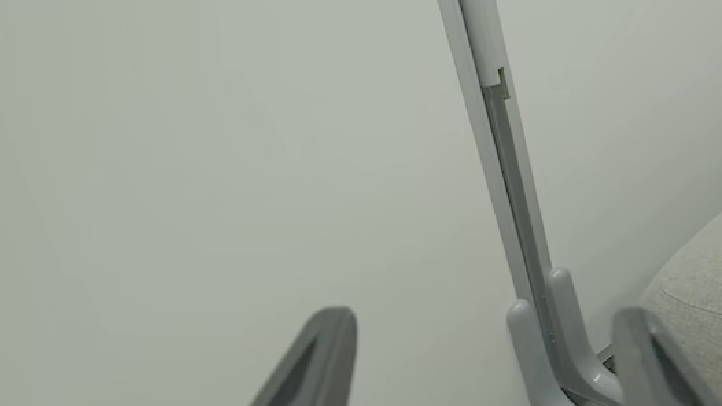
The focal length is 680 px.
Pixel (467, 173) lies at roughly 71.9 cm from the camera.
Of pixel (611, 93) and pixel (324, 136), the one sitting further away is pixel (611, 93).
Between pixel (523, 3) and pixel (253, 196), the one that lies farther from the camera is pixel (523, 3).
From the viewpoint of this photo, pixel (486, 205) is 73.9 cm away.
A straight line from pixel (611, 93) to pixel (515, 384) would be 39.0 cm long.
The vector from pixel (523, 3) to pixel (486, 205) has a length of 22.4 cm.
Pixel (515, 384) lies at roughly 79.1 cm from the camera.
